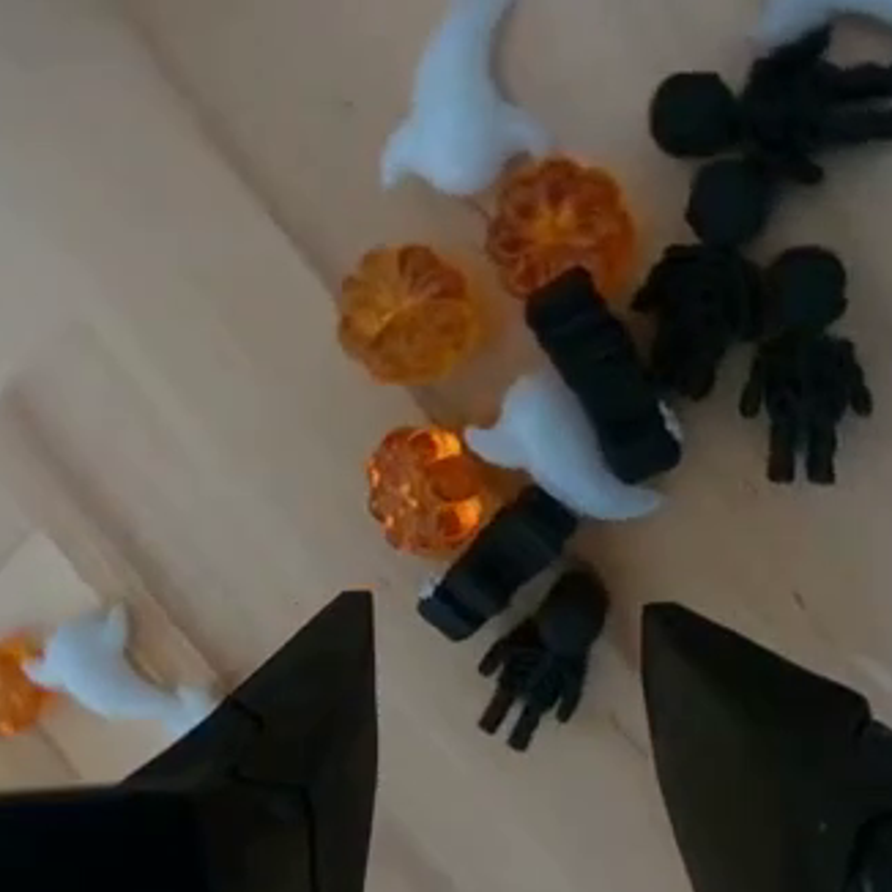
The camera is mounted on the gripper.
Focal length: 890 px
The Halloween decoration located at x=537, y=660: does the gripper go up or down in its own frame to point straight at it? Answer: down
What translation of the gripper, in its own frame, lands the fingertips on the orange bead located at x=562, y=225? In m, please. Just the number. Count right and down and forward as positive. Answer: [0.002, -0.047, 0.044]
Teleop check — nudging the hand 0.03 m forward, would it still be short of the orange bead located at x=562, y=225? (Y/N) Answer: Y.
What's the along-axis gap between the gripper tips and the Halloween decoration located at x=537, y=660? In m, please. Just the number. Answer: 0.039
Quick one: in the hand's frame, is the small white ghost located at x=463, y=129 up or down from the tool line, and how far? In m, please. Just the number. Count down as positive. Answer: -0.061
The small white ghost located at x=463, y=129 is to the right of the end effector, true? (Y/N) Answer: N.
